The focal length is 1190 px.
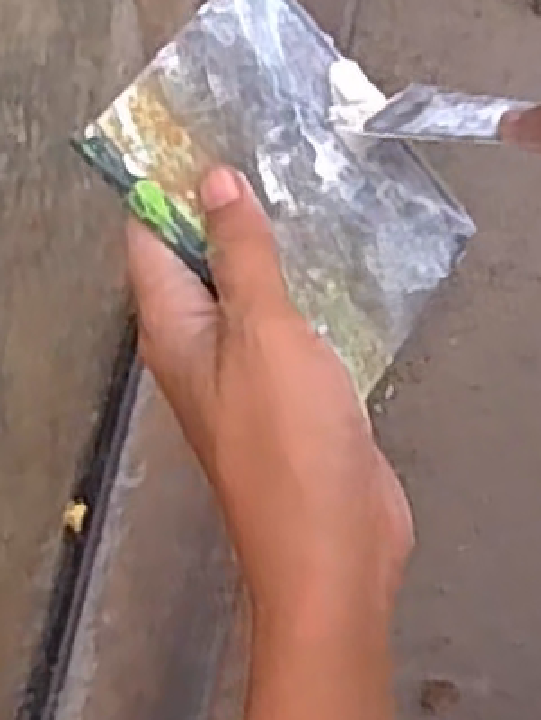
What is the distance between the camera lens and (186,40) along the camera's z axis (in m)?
0.343

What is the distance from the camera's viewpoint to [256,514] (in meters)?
0.301

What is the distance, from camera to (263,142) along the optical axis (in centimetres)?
35.6

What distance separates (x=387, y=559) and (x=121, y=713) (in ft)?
1.062

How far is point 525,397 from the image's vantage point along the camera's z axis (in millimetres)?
673

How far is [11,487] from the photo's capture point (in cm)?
53.0

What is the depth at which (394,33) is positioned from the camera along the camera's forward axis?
2.449 ft

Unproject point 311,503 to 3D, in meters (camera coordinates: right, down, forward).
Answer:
(0.010, 0.035, 0.293)

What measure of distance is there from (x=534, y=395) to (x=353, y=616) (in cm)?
39.7

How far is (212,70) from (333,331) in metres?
0.086

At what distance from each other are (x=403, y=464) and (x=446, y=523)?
41 mm

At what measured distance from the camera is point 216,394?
0.309m

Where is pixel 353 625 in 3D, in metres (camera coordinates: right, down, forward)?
(0.021, 0.066, 0.301)

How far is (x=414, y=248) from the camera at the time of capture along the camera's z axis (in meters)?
0.385

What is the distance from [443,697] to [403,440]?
0.463 feet

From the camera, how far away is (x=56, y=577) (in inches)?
24.50

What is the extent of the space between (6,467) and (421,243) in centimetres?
22.4

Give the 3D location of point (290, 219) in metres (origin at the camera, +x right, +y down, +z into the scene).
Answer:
(0.006, -0.042, 0.358)
